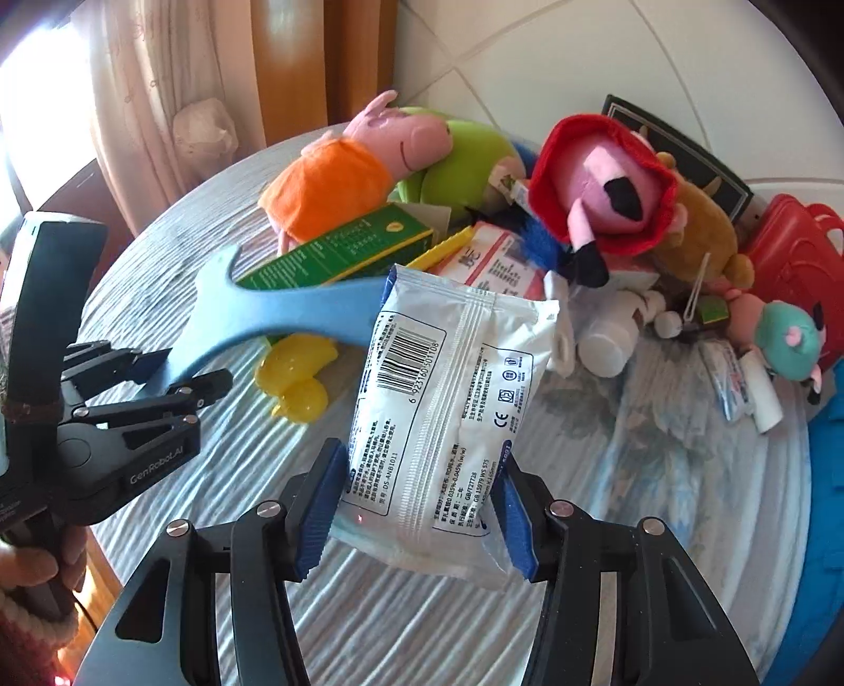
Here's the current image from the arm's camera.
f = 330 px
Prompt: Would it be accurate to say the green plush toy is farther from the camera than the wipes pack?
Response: yes

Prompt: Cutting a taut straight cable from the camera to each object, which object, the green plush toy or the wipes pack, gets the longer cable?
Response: the green plush toy

